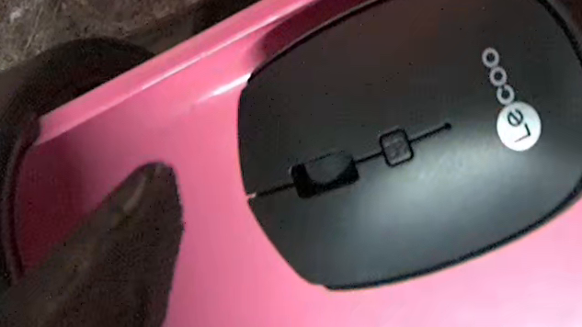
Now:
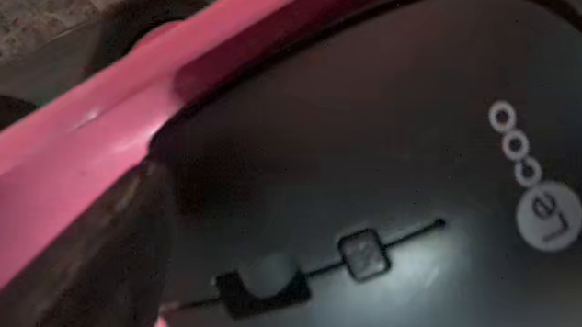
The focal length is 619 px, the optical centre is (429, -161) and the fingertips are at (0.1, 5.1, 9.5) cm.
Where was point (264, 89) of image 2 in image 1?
[329, 38]
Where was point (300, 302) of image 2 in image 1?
[349, 183]
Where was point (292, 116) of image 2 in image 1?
[349, 56]
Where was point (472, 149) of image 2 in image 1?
[470, 78]
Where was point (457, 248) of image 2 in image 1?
[458, 143]
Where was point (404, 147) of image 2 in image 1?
[422, 82]
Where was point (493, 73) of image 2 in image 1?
[485, 29]
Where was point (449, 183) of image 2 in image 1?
[453, 100]
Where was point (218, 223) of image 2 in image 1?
[293, 131]
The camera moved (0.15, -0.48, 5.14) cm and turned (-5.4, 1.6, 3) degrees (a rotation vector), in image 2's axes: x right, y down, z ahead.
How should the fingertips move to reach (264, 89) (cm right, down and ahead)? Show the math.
In image 1: (329, 38)
Lens distortion: small
Corrected for the turn = (329, 38) rotated by (5.4, -1.6, -3) degrees = (323, -19)
Parallax in y = -19 - 89 = -108 px
Pixels from centre = -19 - (-161) = 142 px
Depth = (focal length * move down - pixels from centre * move ahead) / parallax = (619 * (-0.48) - 142 * 5.14) / (-108) = (-297.12 - 729.88) / (-108) = -1027 / (-108) = 9.5 cm
Right of the camera ~ -2.5 cm
Down from the camera ~ 3.6 cm
From the fingertips = (right, down, depth) - fingertips = (-2.5, 3.6, 9.5) - (0.1, 5.1, 9.5) = (-2.6, -1.5, 0.0) cm
Between the fingers? maybe
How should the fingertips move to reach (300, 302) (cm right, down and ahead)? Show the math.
In image 1: (349, 183)
Lens distortion: small
Corrected for the turn = (349, 183) rotated by (5.4, -1.6, -3) degrees = (351, 115)
Parallax in y = 115 - 302 = -187 px
Pixels from centre = 115 - (-161) = 276 px
Depth = (focal length * move down - pixels from centre * move ahead) / parallax = (619 * (-0.48) - 276 * 5.14) / (-187) = (-297.12 - 1418.64) / (-187) = -1715.76 / (-187) = 9.2 cm
Right of the camera ~ -1.9 cm
Down from the camera ~ 6.4 cm
From the fingertips = (right, down, depth) - fingertips = (-1.9, 6.4, 9.2) - (0.1, 5.1, 9.5) = (-2.0, 1.3, -0.3) cm
Between the fingers? maybe
